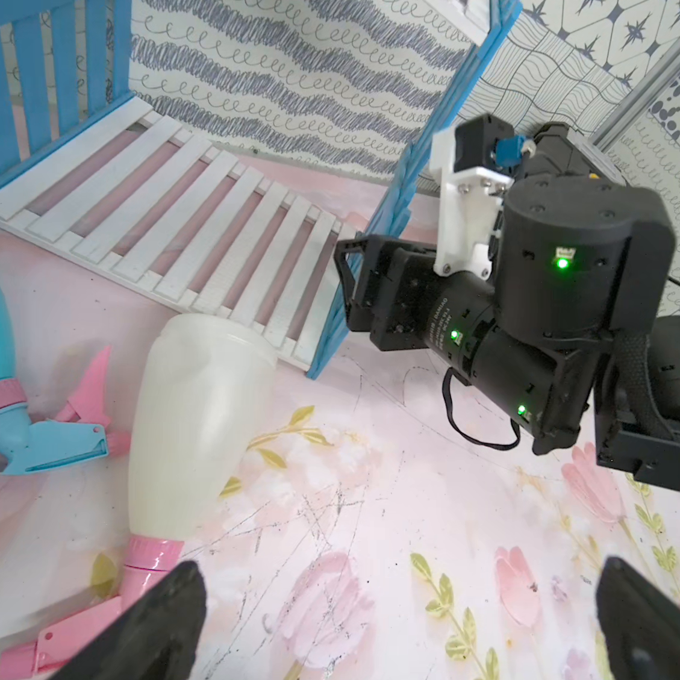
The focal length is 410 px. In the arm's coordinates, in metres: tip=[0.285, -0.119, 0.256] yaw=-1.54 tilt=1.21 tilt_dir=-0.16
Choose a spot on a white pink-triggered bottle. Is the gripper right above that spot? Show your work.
White pink-triggered bottle: at (209, 370)
Going straight down, the gripper lands at: (229, 664)
Gap right in the image ~ -0.063 m
Gap up in the image ~ 0.138 m
Image right, in the arm's axes = (cos(yaw), sin(yaw)) = (cos(-1.54), sin(-1.54)) = (0.031, -1.000)
Image up, in the arm's axes = (-sin(yaw), cos(yaw)) = (1.000, 0.031)
Move = gap right * image right + gap up * image up = -0.063 * (0.031, -1.000) + 0.138 * (1.000, 0.031) = (0.136, 0.067) m
New position = tip + move = (0.285, -0.119) + (0.136, 0.067) = (0.421, -0.052) m
Distance to move = sqrt(0.136**2 + 0.067**2) = 0.152 m
Lined up (within 0.02 m)? 0.152 >= 0.02, so no
